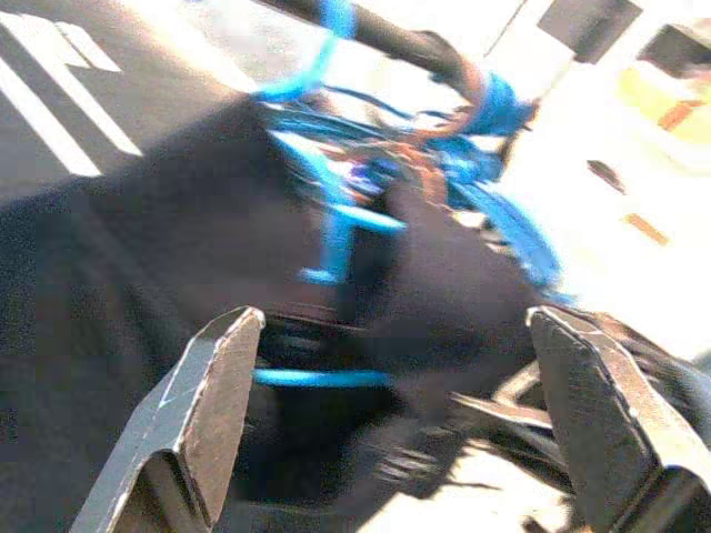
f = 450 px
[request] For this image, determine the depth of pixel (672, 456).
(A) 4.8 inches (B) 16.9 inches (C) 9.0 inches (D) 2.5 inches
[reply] (D) 2.5 inches
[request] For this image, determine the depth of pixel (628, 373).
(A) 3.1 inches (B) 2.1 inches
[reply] (A) 3.1 inches
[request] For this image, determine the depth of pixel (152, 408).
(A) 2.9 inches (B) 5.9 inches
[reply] (A) 2.9 inches
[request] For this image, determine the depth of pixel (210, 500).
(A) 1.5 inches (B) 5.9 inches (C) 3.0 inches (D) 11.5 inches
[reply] (C) 3.0 inches
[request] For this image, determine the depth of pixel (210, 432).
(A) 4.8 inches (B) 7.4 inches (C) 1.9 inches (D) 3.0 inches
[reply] (D) 3.0 inches
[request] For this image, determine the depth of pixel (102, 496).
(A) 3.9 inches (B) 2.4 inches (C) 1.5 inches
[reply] (B) 2.4 inches
